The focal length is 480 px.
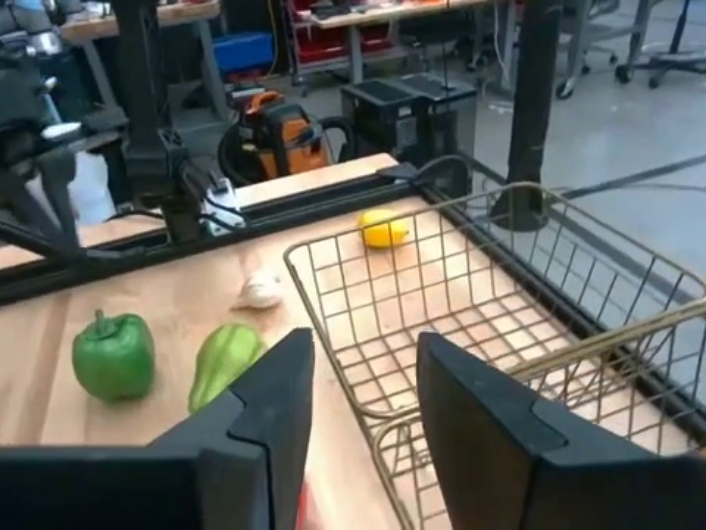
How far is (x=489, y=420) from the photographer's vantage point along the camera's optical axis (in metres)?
0.071

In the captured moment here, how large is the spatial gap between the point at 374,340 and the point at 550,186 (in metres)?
2.304

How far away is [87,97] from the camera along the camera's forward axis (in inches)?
94.61

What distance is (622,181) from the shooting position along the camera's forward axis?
2495mm

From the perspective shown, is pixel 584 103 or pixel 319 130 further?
pixel 584 103

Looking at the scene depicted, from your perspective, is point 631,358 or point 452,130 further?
point 452,130

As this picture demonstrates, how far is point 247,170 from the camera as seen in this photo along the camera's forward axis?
7.311ft

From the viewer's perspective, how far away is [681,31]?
373.7cm

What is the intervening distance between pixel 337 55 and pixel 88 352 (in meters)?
4.172

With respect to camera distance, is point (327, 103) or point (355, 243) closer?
point (355, 243)

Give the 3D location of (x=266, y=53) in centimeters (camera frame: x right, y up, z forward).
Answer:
(-75.7, 184.3, 411.8)

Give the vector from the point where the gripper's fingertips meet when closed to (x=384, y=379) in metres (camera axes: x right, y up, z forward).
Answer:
(0.026, -0.093, 0.361)

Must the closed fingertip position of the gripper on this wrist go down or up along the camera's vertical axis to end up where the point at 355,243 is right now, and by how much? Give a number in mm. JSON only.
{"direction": "up", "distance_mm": 49}

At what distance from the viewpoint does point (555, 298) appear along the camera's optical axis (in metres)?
0.517

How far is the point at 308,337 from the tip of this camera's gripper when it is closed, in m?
0.017

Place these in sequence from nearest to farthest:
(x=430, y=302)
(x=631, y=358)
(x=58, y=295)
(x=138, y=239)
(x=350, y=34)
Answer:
(x=631, y=358)
(x=430, y=302)
(x=58, y=295)
(x=138, y=239)
(x=350, y=34)

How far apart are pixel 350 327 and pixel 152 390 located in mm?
221

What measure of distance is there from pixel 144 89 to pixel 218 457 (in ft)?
2.048

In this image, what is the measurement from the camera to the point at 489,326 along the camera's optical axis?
20.51 inches

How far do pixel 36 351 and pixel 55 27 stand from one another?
2345 millimetres

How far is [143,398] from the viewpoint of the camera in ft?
1.556

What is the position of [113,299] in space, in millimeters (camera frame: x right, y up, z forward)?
(-320, -46, 616)

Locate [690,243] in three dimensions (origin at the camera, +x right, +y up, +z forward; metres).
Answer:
(1.374, 0.087, 2.013)

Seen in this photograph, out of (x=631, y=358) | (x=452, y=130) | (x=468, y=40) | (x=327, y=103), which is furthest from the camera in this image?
(x=468, y=40)

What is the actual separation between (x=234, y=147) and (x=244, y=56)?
7.326ft

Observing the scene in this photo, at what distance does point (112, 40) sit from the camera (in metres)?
2.386

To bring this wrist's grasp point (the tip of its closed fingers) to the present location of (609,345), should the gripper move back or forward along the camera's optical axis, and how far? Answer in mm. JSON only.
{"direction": "forward", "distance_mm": 213}
